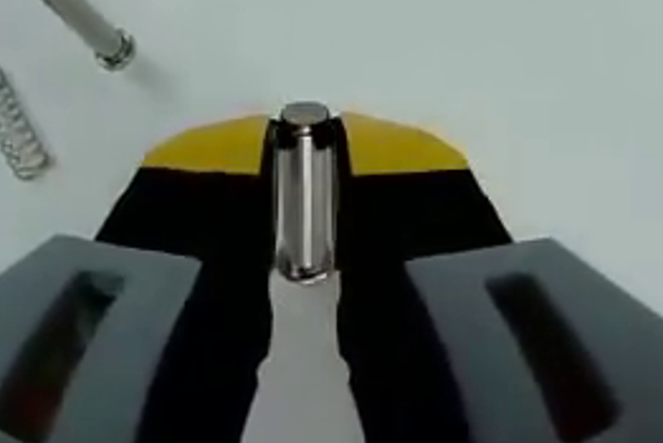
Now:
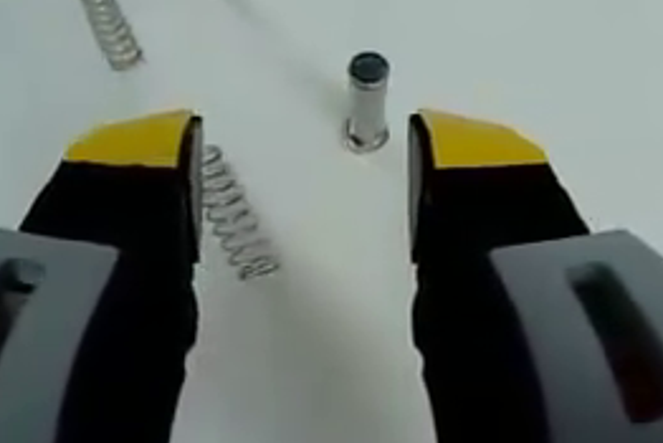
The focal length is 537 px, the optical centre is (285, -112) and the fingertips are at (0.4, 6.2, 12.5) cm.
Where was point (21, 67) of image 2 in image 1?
out of view
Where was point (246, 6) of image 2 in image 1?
[153, 77]
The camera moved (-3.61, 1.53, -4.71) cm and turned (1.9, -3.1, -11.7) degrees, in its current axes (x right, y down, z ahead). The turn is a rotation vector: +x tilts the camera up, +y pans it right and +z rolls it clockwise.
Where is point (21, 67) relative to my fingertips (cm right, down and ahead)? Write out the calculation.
In image 1: out of view, so can't triangulate
Depth by eye ≈ 21.5 cm
Right of the camera ≈ -12.1 cm
Down from the camera ≈ 8.2 cm
From the fingertips = (right, down, depth) − fingertips = (-12.1, 8.2, 21.5) − (0.4, 6.2, 12.5) = (-12.5, 2.0, 9.0) cm
Between the fingers? no
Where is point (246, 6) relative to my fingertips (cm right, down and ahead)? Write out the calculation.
In image 1: (153, 77)
Lens distortion: too large to triangulate
Depth by eye ≈ 23.2 cm
Right of the camera = (x − centre x) × depth ÷ focal length = (246 − 285) × 23.2 ÷ 537 = -1.7 cm
Down from the camera = (y − centre y) × depth ÷ focal length = (6 − (-112)) × 23.2 ÷ 537 = 5.1 cm
From the fingertips = (right, down, depth) − fingertips = (-1.7, 5.1, 23.2) − (0.4, 6.2, 12.5) = (-2.1, -1.1, 10.7) cm
Between the fingers? no
